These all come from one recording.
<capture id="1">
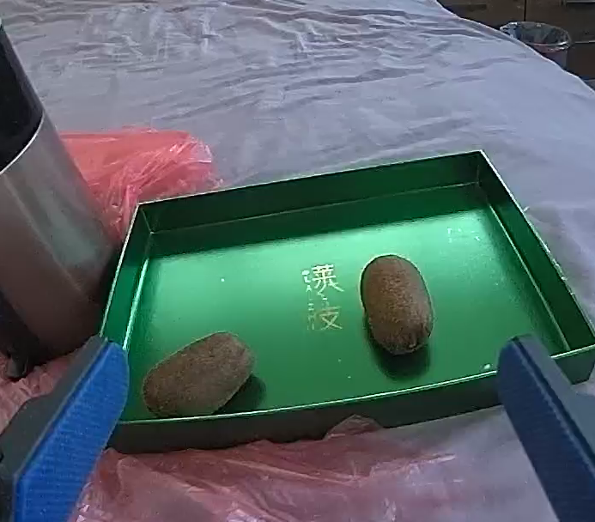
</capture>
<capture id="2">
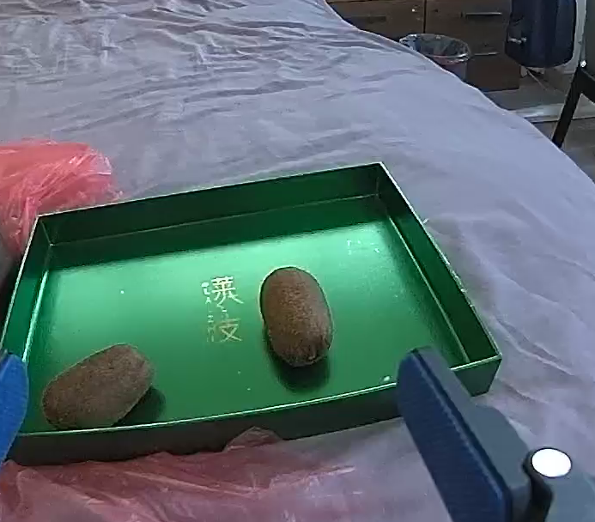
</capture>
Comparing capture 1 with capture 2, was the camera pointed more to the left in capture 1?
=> Yes
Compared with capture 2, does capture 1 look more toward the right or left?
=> Left
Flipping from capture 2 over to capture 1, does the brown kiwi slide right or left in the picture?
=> Right
